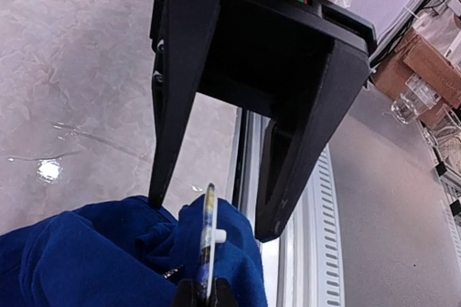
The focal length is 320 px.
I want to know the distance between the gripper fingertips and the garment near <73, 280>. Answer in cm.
6.3 cm
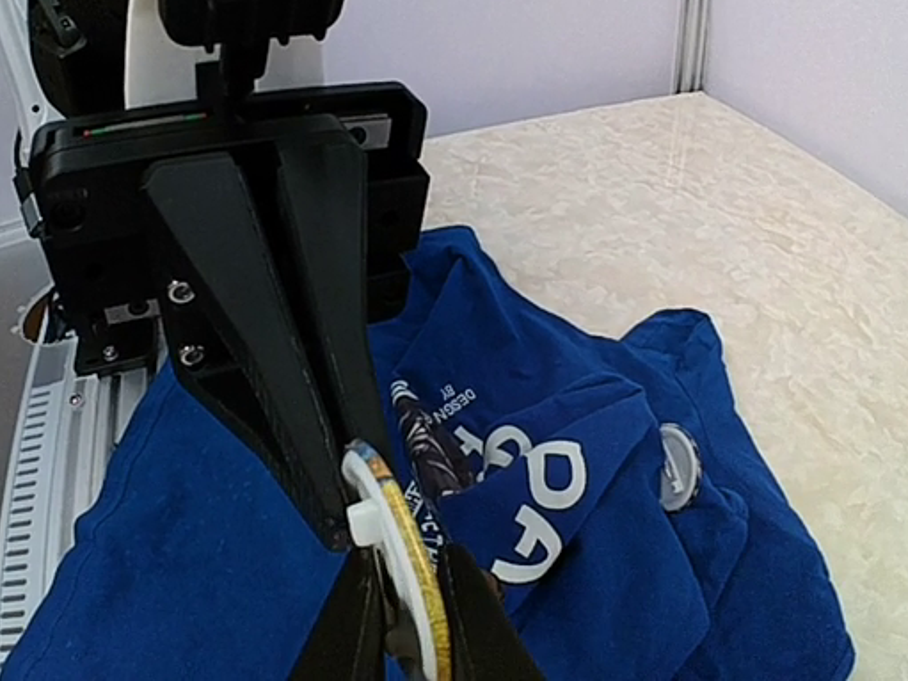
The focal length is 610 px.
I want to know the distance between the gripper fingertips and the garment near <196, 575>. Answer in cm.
24.9 cm
